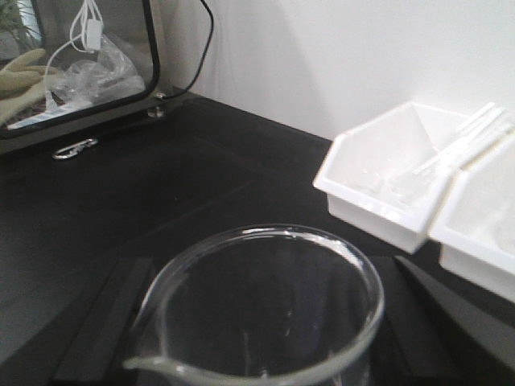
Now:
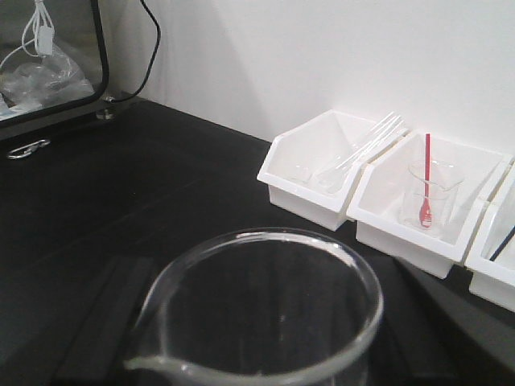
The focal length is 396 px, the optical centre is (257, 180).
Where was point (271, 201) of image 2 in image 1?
[330, 212]
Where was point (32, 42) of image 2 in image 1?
[80, 36]
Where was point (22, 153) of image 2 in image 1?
[68, 154]
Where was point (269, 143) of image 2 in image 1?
[330, 142]
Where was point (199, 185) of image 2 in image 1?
[247, 190]
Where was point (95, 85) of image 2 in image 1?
[147, 81]
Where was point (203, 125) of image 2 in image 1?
[258, 122]
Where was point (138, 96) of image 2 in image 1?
[190, 91]
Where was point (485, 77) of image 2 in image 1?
out of view
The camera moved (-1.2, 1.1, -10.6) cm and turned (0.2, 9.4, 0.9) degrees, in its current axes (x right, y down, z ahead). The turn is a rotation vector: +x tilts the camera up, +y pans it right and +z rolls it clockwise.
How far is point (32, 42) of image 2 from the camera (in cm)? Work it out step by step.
Same point in image 1: (80, 36)
Lens distortion: small
Corrected for the turn = (80, 36) rotated by (-0.2, -9.4, -0.9) degrees = (-7, 28)
Shift in x = -7 − 32 = -39 px
Pixels from centre = -7 − 257 = -264 px
Depth = (focal length × move right − pixels from centre × move ahead) ÷ shift = (396 × (-1.2) − (-264) × (-10.6)) ÷ (-39) = (-475.2 − 2798.4) ÷ (-39) = -3273.6 ÷ (-39) = 83.9 cm
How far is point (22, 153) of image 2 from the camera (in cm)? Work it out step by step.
Same point in image 1: (68, 154)
Lens distortion: small
Corrected for the turn = (68, 154) rotated by (-0.2, -9.4, -0.9) degrees = (-20, 157)
Shift in x = -20 − 22 = -42 px
Pixels from centre = -20 − 257 = -277 px
Depth = (focal length × move right − pixels from centre × move ahead) ÷ shift = (396 × (-1.2) − (-277) × (-10.6)) ÷ (-42) = (-475.2 − 2936.2) ÷ (-42) = -3411.4 ÷ (-42) = 81.2 cm
